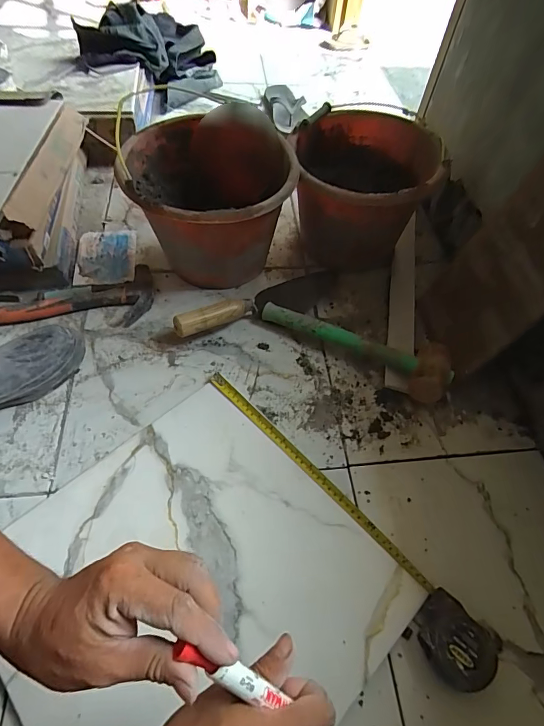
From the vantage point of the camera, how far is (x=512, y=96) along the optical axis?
0.601 meters

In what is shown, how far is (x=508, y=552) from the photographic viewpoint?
499mm

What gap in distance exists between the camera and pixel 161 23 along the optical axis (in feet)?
3.943

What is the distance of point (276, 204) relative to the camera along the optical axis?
565 mm

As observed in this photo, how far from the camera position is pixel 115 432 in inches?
22.10

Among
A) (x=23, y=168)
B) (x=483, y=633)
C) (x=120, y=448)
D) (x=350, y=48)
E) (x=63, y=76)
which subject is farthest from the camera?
(x=350, y=48)

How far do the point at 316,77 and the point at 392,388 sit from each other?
1.195 m

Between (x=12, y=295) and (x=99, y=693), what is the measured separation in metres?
0.612

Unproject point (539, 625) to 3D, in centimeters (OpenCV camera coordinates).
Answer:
(31.5, 31.0, 45.9)

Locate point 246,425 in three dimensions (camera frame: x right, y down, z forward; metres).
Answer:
(-0.036, 0.091, 0.565)

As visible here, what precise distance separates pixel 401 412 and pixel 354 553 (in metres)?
0.224

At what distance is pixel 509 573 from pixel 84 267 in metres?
0.830

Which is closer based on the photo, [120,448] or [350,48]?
[120,448]

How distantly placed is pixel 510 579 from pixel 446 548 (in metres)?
0.079

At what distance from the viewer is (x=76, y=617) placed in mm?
219

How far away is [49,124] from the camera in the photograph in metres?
0.746

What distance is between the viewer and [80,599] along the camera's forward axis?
0.224m

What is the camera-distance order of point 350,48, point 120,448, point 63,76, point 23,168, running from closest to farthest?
point 120,448 → point 23,168 → point 63,76 → point 350,48

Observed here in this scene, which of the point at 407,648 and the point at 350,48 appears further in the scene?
the point at 350,48

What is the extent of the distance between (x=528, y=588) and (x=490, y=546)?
0.057 meters

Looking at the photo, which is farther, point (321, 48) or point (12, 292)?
point (321, 48)

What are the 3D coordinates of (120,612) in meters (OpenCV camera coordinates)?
(-0.087, 0.143, 0.223)

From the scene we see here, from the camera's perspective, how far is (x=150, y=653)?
0.226 meters
